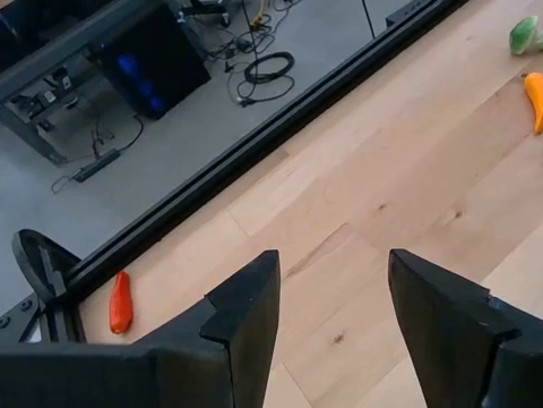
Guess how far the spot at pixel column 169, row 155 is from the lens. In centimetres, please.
about 196.1 centimetres
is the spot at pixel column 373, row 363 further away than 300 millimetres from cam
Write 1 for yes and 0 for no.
0
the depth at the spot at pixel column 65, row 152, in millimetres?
about 2456 millimetres
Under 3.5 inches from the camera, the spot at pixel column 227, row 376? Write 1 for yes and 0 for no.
1
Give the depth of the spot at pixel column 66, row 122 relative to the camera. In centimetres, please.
about 272.5 centimetres
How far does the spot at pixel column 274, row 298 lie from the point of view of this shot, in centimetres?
about 9.4 centimetres
